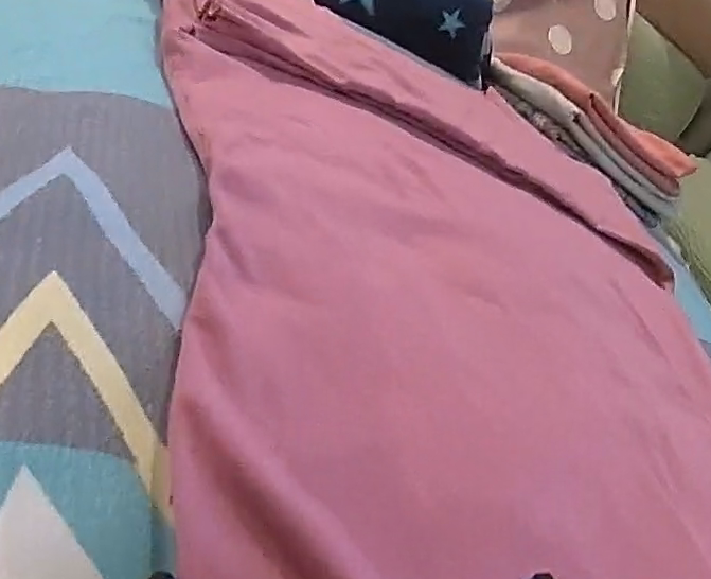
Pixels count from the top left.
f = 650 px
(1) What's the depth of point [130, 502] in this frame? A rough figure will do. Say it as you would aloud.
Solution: one hundred twenty-two millimetres
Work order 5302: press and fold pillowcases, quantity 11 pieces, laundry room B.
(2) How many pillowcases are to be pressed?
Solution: The work order calls for 11 pieces.
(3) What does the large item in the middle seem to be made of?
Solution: It seems to be made of soft, smooth fabric.
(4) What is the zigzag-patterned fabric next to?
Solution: It is next to the large pink cloth.
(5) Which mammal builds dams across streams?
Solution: The beaver
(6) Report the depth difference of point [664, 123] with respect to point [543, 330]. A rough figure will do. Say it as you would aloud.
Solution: one thousand three hundred ten millimetres
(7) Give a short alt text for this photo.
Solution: Pink cloth laid out beside folded fabrics
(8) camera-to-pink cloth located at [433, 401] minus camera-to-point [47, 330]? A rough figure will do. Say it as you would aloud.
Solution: thirty-eight millimetres
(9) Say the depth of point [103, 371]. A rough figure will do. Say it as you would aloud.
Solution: one hundred forty-two millimetres
